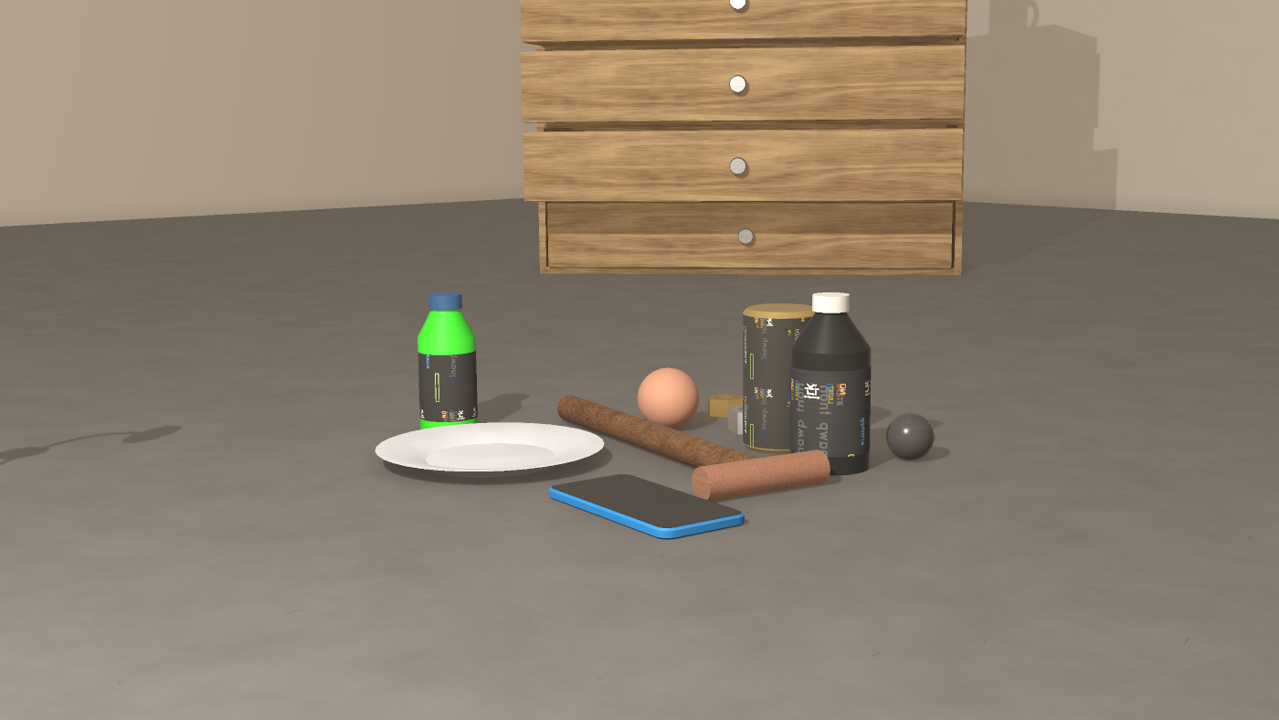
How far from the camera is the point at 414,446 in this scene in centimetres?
134.5

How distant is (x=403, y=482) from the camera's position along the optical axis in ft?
4.129

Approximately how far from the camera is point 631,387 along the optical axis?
166.5cm

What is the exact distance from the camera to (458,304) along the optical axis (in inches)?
55.97

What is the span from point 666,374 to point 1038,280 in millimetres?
1344

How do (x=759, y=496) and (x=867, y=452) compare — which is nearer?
(x=759, y=496)

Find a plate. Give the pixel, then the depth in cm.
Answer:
[490,449], 135.9 cm

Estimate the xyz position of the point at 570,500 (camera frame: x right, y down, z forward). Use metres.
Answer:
(-0.051, 0.105, 1.178)

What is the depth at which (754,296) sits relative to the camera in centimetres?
242.9

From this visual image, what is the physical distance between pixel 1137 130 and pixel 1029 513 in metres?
3.216

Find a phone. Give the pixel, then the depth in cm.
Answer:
(647, 506), 114.4 cm

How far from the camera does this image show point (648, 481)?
4.007 feet

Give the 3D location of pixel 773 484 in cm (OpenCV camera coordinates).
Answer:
(10.2, 9.5, 120.5)

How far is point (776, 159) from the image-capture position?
98.15 inches

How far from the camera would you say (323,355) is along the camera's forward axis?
1899 mm

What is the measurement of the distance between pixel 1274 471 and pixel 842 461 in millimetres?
346

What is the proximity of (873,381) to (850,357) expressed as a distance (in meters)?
0.442

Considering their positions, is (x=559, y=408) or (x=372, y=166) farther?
(x=372, y=166)
